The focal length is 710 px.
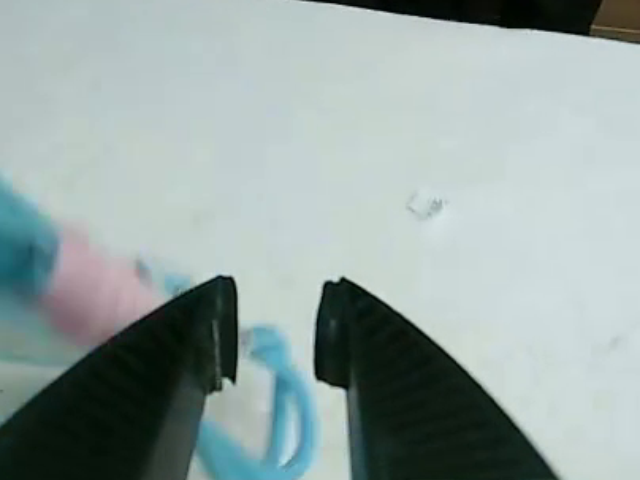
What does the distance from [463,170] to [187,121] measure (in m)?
0.149

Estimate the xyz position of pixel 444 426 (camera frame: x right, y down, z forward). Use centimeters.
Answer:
(1.6, 2.5, 9.8)

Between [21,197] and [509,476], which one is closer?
[509,476]

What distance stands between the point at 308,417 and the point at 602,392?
0.369 feet

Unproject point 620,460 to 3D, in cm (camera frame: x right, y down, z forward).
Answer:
(10.6, 7.8, 26.7)

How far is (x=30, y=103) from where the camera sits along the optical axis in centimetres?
39.8

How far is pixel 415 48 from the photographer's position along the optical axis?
0.412 meters

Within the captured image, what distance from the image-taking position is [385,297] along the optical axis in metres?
0.311

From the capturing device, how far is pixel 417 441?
0.095 metres

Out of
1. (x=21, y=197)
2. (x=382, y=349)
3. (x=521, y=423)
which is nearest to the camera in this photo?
(x=382, y=349)

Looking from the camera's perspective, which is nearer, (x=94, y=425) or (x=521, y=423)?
(x=94, y=425)

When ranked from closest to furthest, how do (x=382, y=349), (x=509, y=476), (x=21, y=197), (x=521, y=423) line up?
(x=509, y=476) → (x=382, y=349) → (x=521, y=423) → (x=21, y=197)

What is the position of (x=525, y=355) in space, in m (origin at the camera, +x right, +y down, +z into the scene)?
(0.081, 0.046, 0.293)

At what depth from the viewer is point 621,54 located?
1.314 feet

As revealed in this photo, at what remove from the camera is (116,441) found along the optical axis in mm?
94

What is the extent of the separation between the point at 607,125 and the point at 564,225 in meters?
0.072

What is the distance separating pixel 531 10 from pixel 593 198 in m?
0.689

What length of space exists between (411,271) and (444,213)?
37mm

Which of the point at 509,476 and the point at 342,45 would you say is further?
the point at 342,45

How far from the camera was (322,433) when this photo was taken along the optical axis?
276mm

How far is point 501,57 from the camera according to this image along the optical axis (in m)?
0.403

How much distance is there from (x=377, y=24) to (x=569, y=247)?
185 millimetres

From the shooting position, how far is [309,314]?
307mm
